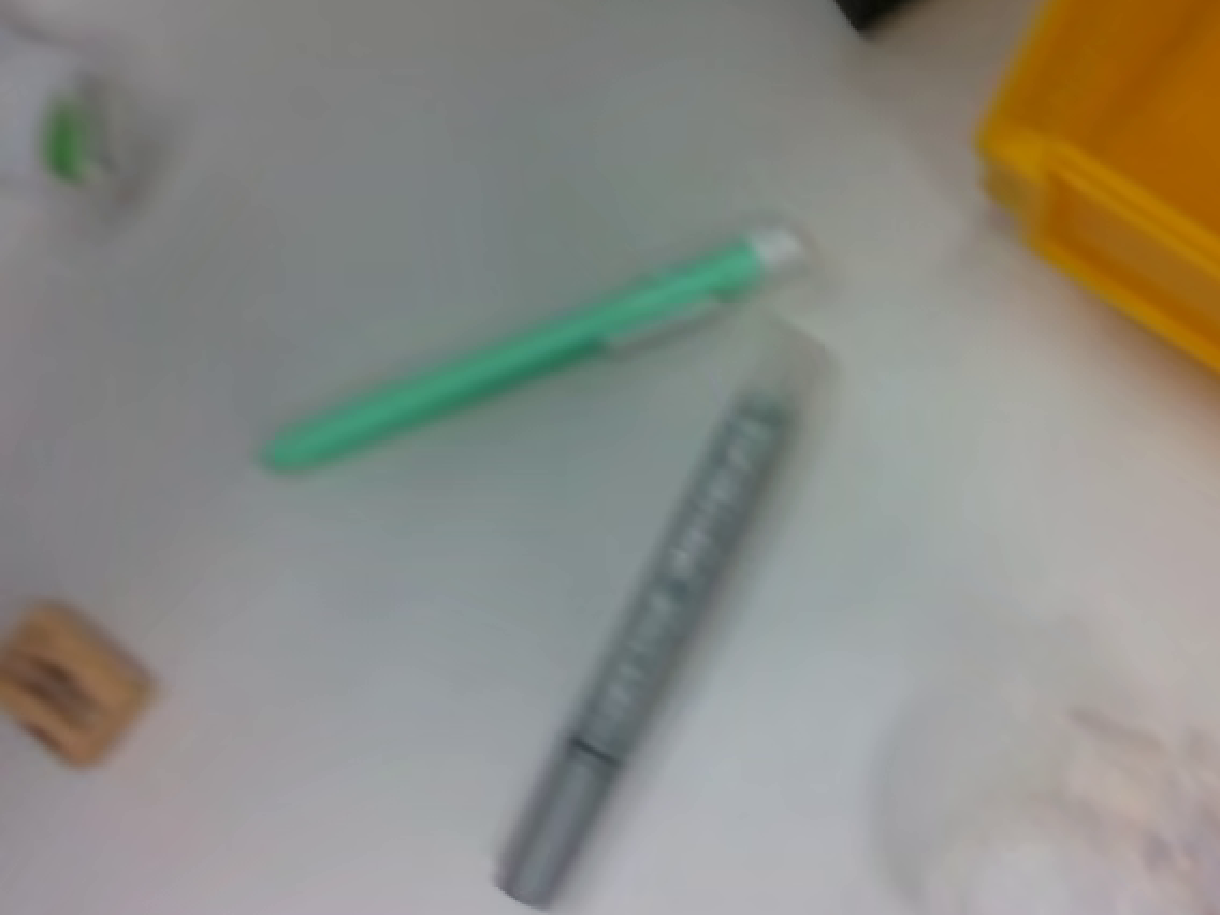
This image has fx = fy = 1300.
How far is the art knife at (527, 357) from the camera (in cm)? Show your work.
Physical size ≈ 13.0 cm
Endpoints: (269, 466), (800, 244)
Size in pixels = √((800 - 269)² + (466 - 244)²) = 576 px
Depth = focal length · physical size / size in pixels = 1300 · 13.0 / 576 = 29.3 cm
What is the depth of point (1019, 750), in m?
0.27
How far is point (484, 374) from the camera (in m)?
0.29
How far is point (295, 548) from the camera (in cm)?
29.2
